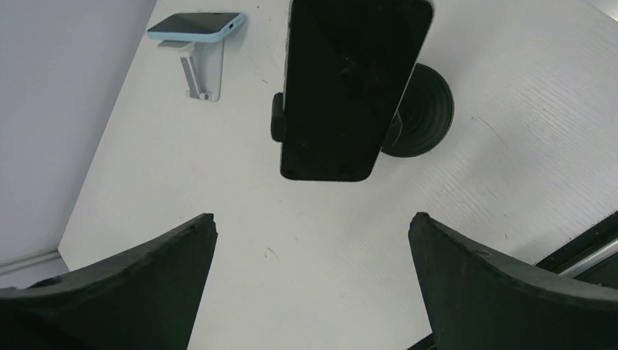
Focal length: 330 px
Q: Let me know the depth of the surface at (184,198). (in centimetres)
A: approx. 63.4cm
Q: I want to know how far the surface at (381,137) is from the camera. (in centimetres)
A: approx. 22.5cm
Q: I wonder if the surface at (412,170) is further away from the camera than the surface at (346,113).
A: yep
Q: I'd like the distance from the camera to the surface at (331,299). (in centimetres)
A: approx. 49.6cm
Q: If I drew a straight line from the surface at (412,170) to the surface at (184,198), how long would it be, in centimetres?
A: approx. 43.0cm
